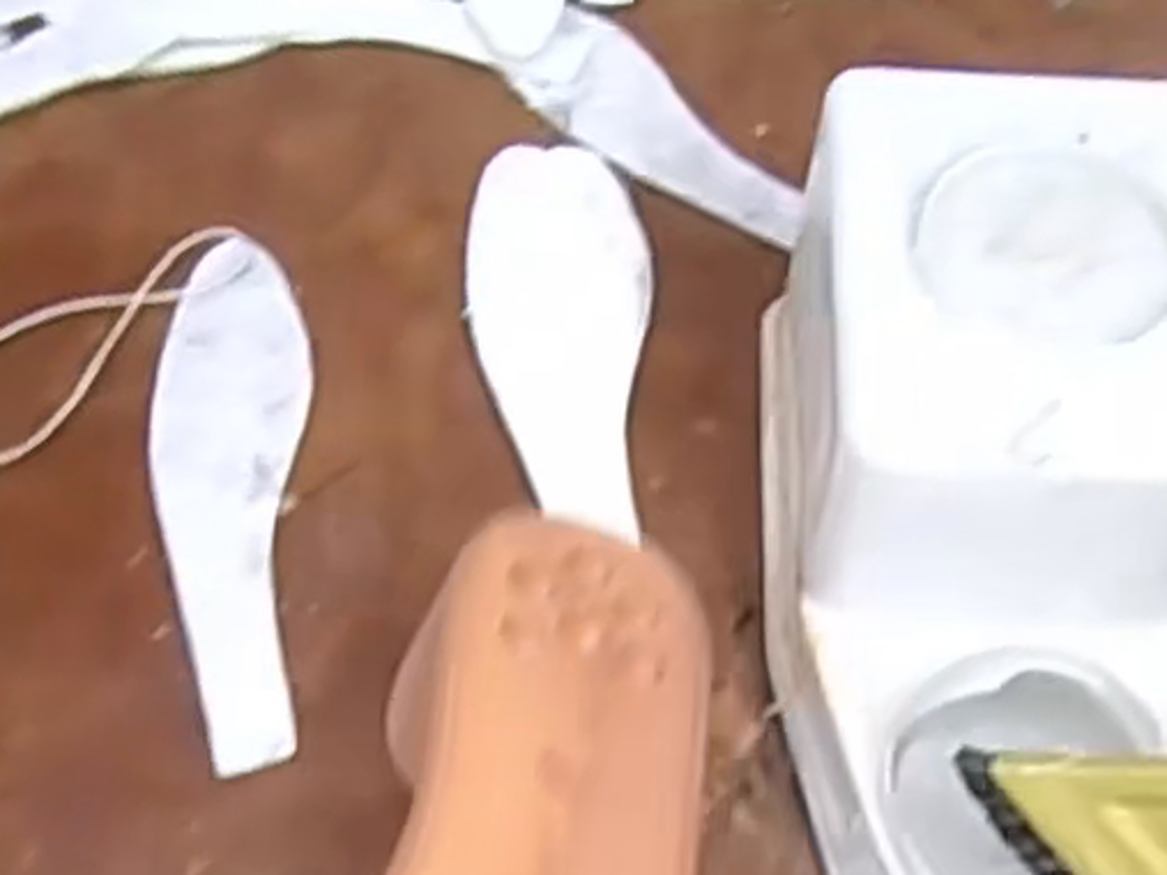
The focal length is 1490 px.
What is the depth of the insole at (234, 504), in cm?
42.2
